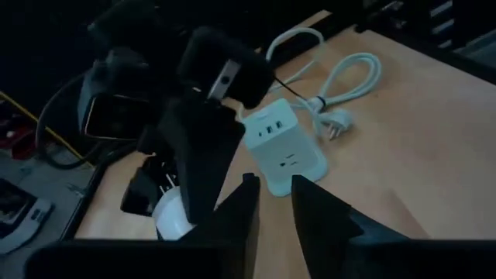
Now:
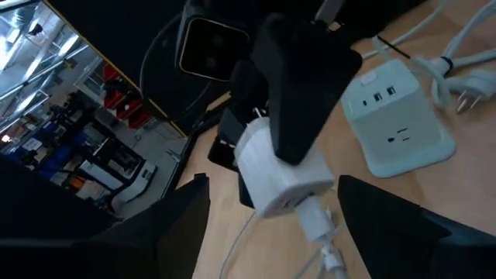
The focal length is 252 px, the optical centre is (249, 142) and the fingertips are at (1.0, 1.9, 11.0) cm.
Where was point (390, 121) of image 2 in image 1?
[281, 148]
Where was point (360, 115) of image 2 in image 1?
[257, 144]
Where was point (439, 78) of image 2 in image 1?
[313, 114]
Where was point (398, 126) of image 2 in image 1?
[287, 153]
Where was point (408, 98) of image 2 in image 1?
[291, 130]
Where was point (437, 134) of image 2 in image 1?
[315, 158]
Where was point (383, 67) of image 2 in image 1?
[273, 105]
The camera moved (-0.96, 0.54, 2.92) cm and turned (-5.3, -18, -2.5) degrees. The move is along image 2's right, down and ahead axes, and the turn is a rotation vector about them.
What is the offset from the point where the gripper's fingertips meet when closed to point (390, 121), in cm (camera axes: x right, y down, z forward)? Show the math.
In image 1: (281, 148)
Lens distortion: small, but the point shifts too little to triangulate reliably
Depth ≈ 23.4 cm
Right of the camera = (x - centre x) * depth / focal length = (390 - 249) * 23.4 / 252 = 13.1 cm
Down from the camera = (y - centre y) * depth / focal length = (121 - 142) * 23.4 / 252 = -1.9 cm
From the fingertips = (right, down, depth) - fingertips = (13.1, -1.9, 23.4) - (1.0, 1.9, 11.0) = (12.1, -3.8, 12.4) cm
Between the fingers? no
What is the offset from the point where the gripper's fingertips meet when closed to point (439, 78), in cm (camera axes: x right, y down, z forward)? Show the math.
In image 1: (313, 114)
Lens distortion: small, but the point shifts too little to triangulate reliably
Depth ≈ 24.6 cm
Right of the camera ≈ 18.8 cm
Down from the camera ≈ -6.3 cm
From the fingertips = (right, down, depth) - fingertips = (18.8, -6.3, 24.6) - (1.0, 1.9, 11.0) = (17.8, -8.2, 13.6) cm
Between the fingers? no
